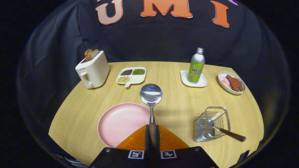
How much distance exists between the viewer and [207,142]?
19.9 cm

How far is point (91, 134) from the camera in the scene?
0.255m

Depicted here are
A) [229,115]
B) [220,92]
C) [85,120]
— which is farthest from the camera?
[220,92]

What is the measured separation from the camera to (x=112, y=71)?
60.4 cm

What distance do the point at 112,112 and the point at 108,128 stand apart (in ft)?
0.243

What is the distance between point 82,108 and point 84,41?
2.448ft

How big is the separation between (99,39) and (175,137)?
0.932 m

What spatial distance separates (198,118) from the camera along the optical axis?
0.242 metres

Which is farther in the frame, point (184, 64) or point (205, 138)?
point (184, 64)

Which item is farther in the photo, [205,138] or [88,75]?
[88,75]

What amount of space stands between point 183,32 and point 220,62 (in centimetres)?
40.7

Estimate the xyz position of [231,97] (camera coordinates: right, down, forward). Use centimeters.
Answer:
(39.6, 6.8, 32.4)

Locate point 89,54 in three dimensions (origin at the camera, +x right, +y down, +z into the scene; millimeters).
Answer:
(-310, -176, 399)

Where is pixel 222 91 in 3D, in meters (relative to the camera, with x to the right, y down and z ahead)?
(0.362, 0.042, 0.363)

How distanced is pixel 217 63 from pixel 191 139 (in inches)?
27.72

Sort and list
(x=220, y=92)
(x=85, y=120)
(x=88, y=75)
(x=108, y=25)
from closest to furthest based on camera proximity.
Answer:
1. (x=85, y=120)
2. (x=220, y=92)
3. (x=88, y=75)
4. (x=108, y=25)

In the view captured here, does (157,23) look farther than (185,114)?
Yes

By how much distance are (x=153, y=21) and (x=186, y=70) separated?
442 mm

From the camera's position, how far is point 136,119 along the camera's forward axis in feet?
0.990

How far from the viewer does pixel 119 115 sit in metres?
0.318

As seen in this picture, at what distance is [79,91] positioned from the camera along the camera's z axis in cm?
46.3

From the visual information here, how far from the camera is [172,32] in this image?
0.541 meters

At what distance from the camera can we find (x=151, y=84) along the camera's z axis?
17.9 cm
